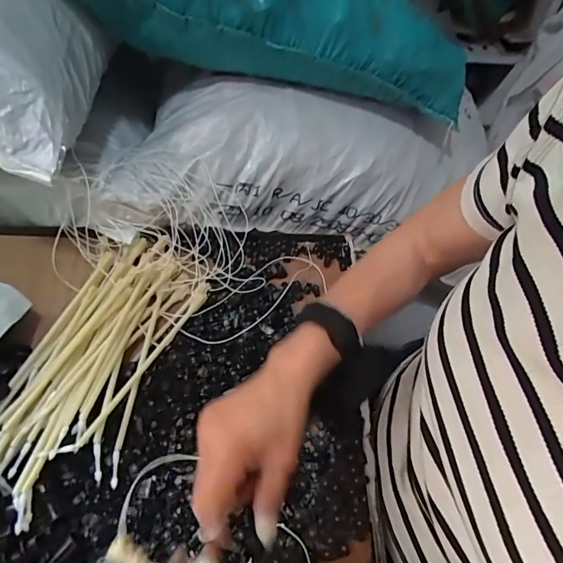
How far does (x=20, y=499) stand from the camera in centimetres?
34.1

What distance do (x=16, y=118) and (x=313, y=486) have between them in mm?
438

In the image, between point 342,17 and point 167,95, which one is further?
point 167,95

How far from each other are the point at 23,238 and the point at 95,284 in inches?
6.15

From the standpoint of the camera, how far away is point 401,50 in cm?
53.8

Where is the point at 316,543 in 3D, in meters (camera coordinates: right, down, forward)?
(0.030, 0.226, 0.364)

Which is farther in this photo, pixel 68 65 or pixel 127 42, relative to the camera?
pixel 127 42

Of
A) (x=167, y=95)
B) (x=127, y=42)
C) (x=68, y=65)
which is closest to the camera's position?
(x=68, y=65)

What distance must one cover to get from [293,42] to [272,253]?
264 mm

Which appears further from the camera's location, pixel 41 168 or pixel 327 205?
pixel 327 205

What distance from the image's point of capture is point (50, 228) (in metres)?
0.55

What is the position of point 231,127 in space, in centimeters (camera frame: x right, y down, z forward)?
(-6.5, -20.2, 55.3)

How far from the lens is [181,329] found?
0.47 meters

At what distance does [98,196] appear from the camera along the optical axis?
1.646 ft

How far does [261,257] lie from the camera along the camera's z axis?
54.5cm

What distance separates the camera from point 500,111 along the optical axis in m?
1.22

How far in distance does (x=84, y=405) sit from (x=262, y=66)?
1.513ft

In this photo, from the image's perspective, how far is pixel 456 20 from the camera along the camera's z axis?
1186 millimetres

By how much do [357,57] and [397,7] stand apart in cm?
7.1

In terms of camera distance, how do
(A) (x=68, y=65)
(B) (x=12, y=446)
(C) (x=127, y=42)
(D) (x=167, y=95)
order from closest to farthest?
(B) (x=12, y=446)
(A) (x=68, y=65)
(C) (x=127, y=42)
(D) (x=167, y=95)

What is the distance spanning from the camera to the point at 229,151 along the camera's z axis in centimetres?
55.0

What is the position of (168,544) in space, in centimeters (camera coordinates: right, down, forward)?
(-9.3, 21.7, 34.9)

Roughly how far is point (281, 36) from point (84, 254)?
1.190 ft
